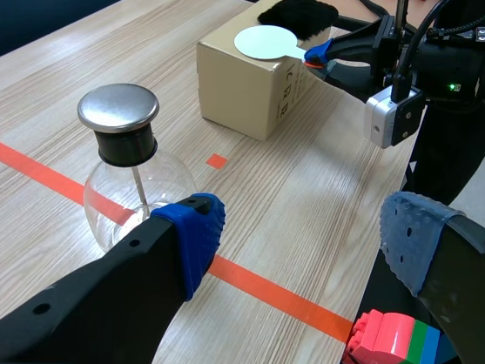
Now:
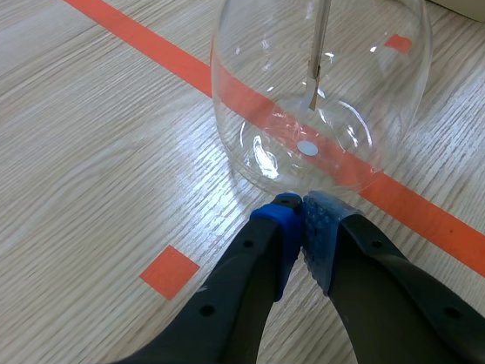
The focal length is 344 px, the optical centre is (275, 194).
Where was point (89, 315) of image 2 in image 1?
hidden
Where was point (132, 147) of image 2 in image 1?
[43, 251]
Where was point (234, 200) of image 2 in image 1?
hidden
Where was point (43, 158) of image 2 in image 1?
out of view
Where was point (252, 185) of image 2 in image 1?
hidden
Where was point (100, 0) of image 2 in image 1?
[9, 148]
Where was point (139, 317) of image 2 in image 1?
hidden
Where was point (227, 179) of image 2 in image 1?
hidden
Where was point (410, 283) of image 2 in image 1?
on the gripper
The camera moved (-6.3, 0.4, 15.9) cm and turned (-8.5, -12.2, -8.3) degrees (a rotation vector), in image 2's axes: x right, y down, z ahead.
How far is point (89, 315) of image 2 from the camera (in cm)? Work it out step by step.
Match in image 1: hidden, so can't triangulate
Depth by eye ≈ 15.0 cm
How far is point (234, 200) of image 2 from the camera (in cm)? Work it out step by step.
Match in image 1: hidden, so can't triangulate
Depth by eye ≈ 17.8 cm
